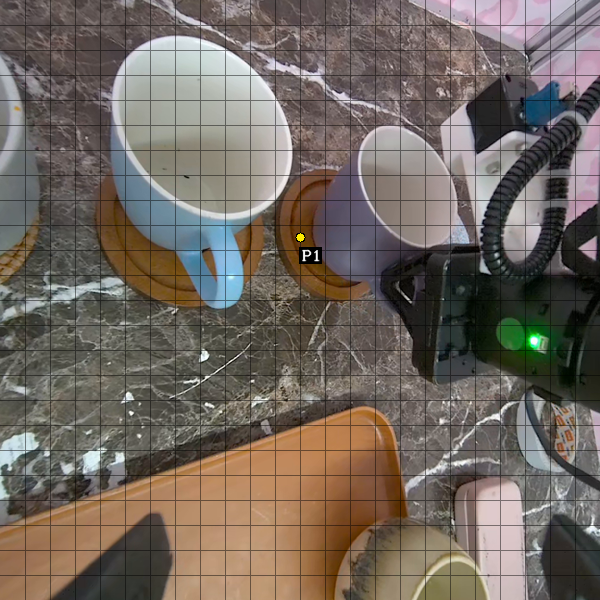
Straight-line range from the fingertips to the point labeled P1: 26 cm.
